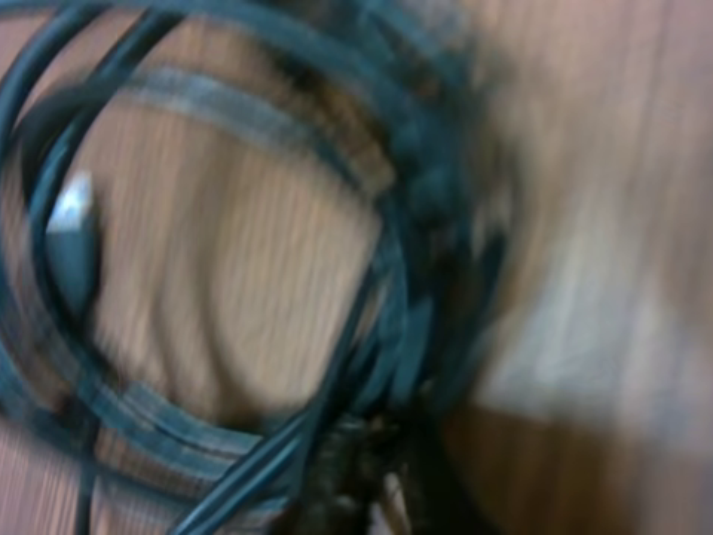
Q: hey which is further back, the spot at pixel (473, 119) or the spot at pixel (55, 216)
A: the spot at pixel (55, 216)
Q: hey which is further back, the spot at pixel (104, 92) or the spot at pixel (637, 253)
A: the spot at pixel (104, 92)
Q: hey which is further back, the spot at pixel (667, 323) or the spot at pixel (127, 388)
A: the spot at pixel (127, 388)
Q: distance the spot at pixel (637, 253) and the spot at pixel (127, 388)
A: 157 mm
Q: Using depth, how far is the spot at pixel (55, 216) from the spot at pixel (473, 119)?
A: 161 mm
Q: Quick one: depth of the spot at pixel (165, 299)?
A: 163 mm
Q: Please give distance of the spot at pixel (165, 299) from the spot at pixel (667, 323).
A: 143 mm
